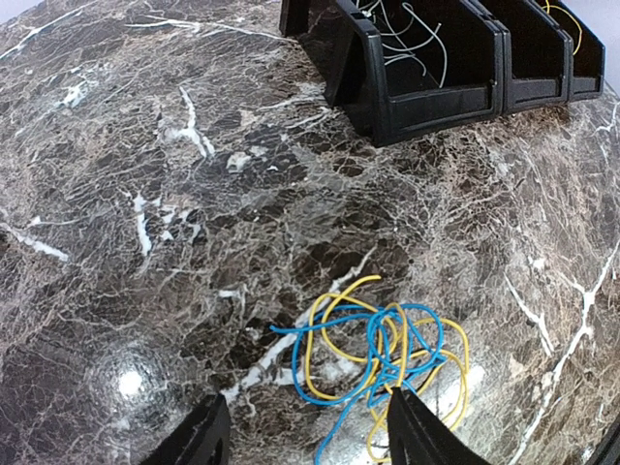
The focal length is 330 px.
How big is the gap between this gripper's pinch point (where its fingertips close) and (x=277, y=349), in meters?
0.074

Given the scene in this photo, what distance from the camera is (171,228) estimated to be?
18.1 cm

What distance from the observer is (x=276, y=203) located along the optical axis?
0.194 metres

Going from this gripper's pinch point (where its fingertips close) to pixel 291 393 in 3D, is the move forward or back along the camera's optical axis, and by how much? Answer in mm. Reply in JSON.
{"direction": "forward", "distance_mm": 65}

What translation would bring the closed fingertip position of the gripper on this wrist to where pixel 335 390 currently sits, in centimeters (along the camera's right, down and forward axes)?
(1.5, 2.8, 6.8)

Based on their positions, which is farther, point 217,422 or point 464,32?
point 464,32

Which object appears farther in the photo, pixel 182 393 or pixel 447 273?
pixel 447 273

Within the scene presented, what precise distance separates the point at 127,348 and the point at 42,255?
0.278 feet

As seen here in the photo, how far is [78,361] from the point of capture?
0.482 ft

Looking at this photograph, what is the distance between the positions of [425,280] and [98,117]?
0.251 meters

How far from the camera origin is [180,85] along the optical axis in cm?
22.0

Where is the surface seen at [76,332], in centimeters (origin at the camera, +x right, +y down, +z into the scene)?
(-12.8, 5.6, 15.2)

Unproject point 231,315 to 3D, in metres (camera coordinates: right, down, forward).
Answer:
(-0.037, 0.043, 0.168)

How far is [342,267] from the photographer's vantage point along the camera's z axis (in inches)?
7.26

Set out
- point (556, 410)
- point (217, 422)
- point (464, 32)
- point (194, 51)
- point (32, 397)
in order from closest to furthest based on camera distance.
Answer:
point (217, 422) → point (32, 397) → point (556, 410) → point (464, 32) → point (194, 51)

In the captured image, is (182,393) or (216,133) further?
(216,133)

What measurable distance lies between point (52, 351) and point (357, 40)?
0.248 metres

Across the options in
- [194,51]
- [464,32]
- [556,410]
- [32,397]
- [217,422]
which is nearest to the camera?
[217,422]

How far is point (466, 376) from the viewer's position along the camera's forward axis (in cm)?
16.7

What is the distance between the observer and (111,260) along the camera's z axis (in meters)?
0.170

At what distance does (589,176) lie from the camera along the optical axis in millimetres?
247

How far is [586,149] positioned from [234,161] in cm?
36.2

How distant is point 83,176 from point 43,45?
20.3 centimetres

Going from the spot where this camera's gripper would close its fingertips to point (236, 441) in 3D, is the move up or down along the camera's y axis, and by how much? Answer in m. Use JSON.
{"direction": "down", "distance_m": 0.051}

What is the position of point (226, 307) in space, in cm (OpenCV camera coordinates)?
(-4.0, 3.9, 16.9)

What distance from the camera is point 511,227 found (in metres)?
0.210

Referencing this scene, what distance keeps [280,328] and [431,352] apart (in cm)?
8.6
